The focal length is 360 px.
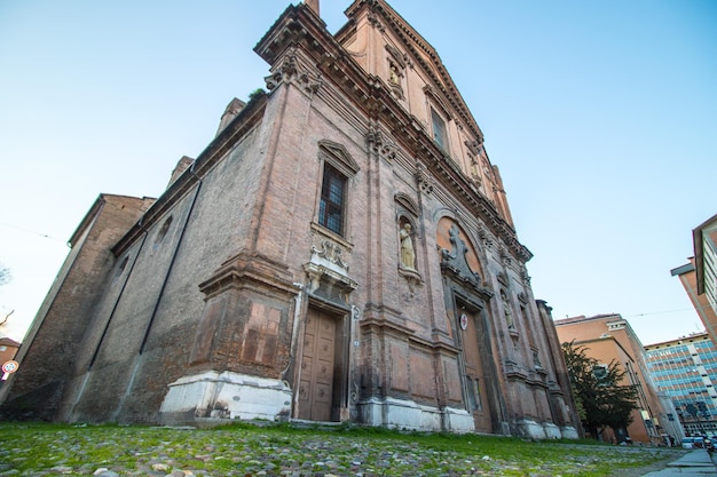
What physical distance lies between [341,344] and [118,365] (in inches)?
270

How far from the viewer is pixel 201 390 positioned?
5.36 m

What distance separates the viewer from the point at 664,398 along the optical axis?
5988 cm

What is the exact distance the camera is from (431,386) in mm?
9398

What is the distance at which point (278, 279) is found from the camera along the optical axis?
22.1 feet

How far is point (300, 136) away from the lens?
9.02m

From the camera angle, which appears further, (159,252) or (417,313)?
(159,252)

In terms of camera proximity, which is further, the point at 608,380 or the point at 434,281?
the point at 608,380

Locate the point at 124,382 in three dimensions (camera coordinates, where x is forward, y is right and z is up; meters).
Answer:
(9.19, -6.03, -3.72)

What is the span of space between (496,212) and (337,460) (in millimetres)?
18994

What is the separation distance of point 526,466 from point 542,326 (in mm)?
19207

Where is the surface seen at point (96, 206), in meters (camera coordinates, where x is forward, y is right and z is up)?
(19.33, -14.18, 1.74)

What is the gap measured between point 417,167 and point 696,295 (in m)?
29.2

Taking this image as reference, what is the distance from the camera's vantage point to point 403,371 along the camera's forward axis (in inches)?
337

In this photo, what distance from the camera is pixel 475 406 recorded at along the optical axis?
40.1 ft

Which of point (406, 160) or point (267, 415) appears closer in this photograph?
point (267, 415)

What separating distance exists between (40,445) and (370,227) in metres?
8.25

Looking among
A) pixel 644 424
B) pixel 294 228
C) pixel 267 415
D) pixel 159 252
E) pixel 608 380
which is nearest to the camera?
pixel 267 415

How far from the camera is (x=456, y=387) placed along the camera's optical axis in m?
10.1

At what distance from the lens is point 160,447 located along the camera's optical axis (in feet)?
9.96

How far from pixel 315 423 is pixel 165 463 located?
12.9ft

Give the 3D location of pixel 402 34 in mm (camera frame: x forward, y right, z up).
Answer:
(18609, 2300, 10634)

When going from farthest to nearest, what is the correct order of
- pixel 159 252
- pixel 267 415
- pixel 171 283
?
1. pixel 159 252
2. pixel 171 283
3. pixel 267 415
